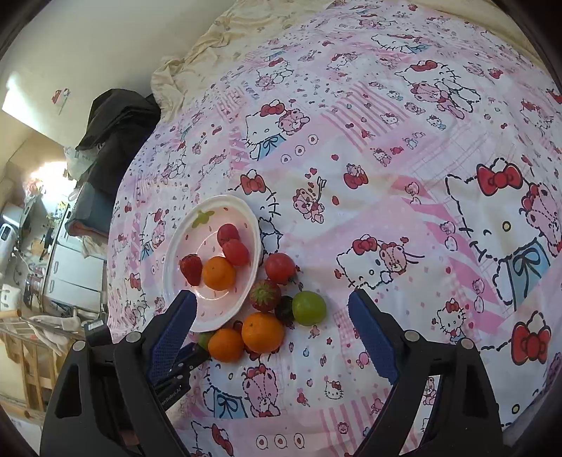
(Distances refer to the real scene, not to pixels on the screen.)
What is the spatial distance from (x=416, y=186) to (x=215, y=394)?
0.310m

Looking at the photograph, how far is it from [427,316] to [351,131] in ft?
0.694

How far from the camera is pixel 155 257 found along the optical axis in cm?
38.0

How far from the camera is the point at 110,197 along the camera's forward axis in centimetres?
58.0

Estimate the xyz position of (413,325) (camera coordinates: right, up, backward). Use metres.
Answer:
(0.111, -0.072, -0.132)

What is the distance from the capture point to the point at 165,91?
0.952m

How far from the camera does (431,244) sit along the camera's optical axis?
14.1cm

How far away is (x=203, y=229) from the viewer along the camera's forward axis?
13.61 inches

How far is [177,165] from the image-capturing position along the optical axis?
480mm

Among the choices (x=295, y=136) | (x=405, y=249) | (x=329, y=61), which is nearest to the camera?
(x=405, y=249)

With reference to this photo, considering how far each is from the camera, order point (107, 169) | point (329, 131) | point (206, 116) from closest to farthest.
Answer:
point (329, 131) < point (206, 116) < point (107, 169)

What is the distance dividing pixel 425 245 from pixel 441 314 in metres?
0.058

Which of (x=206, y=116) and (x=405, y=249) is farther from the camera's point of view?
(x=206, y=116)

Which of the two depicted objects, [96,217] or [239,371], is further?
[96,217]

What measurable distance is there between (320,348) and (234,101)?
505 millimetres

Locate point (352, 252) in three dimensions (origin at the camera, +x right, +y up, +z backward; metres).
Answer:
(0.073, -0.017, -0.186)

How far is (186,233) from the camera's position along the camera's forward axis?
350 mm

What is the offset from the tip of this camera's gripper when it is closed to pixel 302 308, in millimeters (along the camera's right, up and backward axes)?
(26, -30, -54)

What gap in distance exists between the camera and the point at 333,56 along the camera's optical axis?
30.1 cm

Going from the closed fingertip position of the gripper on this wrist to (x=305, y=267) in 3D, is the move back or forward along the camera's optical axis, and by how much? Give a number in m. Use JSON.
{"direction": "forward", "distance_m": 0.085}

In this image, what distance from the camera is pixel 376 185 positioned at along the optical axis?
0.644ft

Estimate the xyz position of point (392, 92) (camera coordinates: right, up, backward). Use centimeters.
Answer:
(15.7, 18.3, -20.4)

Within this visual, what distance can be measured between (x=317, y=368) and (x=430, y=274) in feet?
0.412

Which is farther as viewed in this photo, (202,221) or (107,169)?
(107,169)

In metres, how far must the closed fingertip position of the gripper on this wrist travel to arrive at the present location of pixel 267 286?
0.077

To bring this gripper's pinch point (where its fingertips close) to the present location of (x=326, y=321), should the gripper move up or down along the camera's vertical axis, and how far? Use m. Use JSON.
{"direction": "down", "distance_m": 0.044}

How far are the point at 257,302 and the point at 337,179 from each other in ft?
0.502
